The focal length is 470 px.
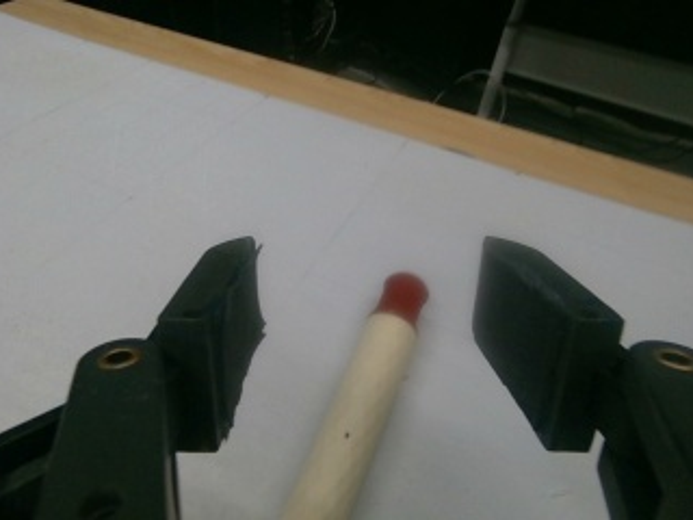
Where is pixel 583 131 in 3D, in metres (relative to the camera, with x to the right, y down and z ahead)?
(0.836, -0.455, 1.683)

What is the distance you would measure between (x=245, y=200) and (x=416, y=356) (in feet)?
0.455

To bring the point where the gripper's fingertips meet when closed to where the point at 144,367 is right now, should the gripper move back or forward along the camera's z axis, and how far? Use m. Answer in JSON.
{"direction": "back", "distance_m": 0.047}

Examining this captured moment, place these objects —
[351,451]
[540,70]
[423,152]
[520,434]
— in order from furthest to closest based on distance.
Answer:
[540,70] > [423,152] > [520,434] > [351,451]

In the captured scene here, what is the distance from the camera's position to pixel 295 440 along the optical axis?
18.2cm

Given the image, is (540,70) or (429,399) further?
(540,70)

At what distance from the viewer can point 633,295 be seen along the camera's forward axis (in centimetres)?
25.2

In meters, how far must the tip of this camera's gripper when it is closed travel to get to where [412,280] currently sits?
0.107

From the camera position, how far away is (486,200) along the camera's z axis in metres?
0.299

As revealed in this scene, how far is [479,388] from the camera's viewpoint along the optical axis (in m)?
0.205

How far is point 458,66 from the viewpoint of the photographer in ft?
5.189

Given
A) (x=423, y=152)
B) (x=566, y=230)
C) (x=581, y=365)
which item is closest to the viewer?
(x=581, y=365)

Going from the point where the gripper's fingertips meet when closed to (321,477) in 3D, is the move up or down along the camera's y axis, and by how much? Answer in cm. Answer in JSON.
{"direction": "down", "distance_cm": 6.3}

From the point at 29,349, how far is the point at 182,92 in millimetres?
240

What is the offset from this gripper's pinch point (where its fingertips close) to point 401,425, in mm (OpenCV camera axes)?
(17, 58, 78)

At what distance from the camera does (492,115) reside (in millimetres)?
1498

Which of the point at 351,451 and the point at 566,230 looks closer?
the point at 351,451

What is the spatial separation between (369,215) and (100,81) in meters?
0.258

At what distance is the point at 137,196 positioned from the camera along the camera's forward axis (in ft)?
0.904

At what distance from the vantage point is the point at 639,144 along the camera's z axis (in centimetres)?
165.9

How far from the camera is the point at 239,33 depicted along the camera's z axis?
141.2cm

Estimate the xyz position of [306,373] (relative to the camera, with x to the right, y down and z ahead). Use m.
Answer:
(-0.018, 0.049, 0.203)

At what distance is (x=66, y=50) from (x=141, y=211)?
24.5cm

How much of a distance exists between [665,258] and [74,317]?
0.316 m

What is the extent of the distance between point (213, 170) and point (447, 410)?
203mm

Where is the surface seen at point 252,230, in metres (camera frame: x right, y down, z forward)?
(-0.053, -0.016, 0.263)
